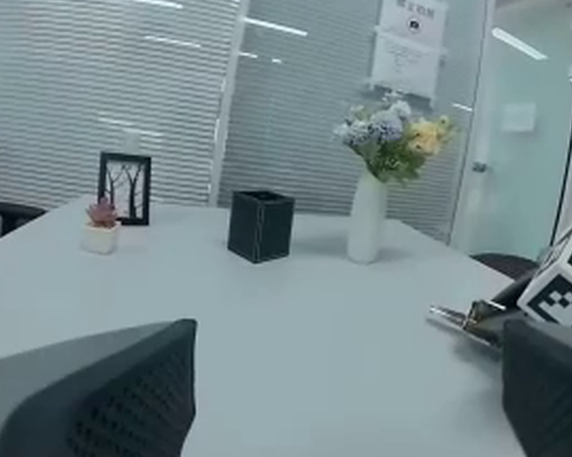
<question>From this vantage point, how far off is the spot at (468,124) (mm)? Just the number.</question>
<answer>1273</answer>
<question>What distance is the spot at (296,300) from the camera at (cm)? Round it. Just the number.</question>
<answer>48</answer>
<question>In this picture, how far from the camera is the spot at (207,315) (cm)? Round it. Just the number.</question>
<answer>41</answer>
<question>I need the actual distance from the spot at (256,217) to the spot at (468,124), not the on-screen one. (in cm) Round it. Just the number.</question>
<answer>122</answer>
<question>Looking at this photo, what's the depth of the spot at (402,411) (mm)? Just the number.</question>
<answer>275</answer>
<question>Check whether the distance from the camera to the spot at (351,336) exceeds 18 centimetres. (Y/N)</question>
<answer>Y</answer>
